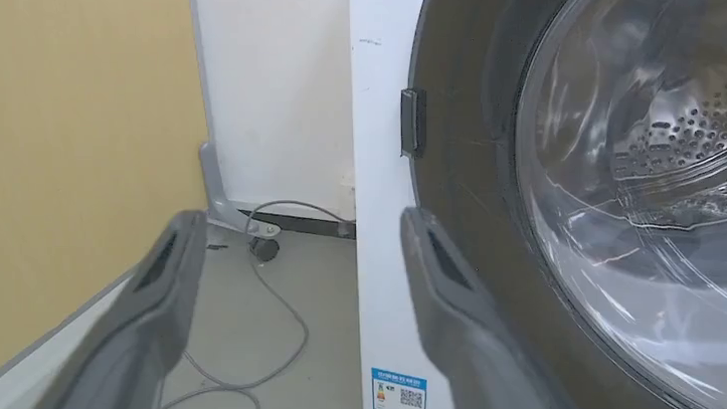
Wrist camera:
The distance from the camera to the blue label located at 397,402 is 64.1 centimeters.
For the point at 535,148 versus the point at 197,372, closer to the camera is the point at 535,148.
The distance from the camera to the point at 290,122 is 112.8 centimeters.
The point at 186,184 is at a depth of 110.9 centimeters.
